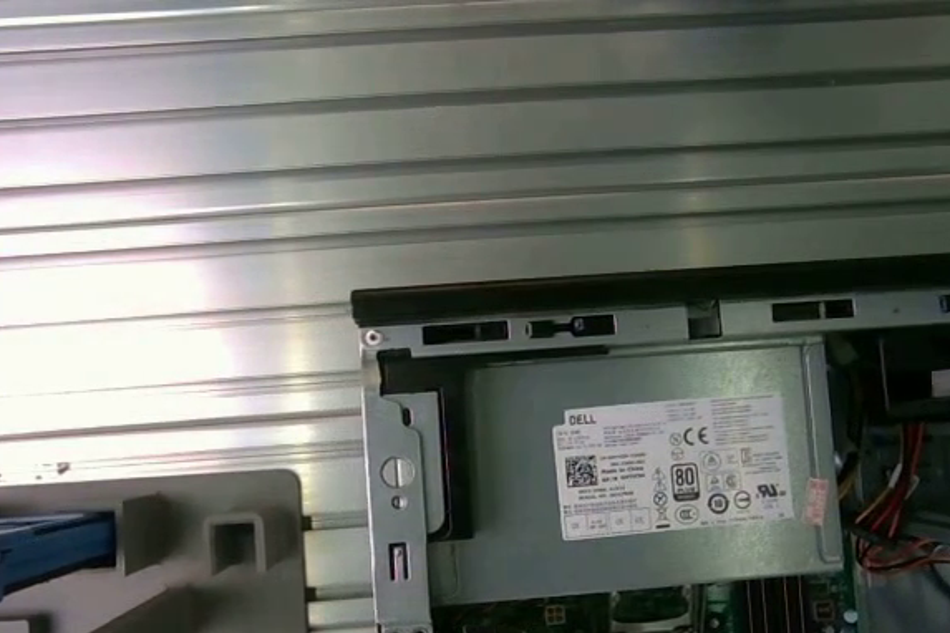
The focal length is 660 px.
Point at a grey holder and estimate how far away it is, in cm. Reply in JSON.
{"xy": [158, 570], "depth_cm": 35.9}
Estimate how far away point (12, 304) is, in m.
0.37
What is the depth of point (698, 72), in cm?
38.6
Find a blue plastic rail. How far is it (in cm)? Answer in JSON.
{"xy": [15, 554], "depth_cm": 24.9}
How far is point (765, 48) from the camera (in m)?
0.39
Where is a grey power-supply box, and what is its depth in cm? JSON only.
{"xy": [652, 473], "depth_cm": 21.5}
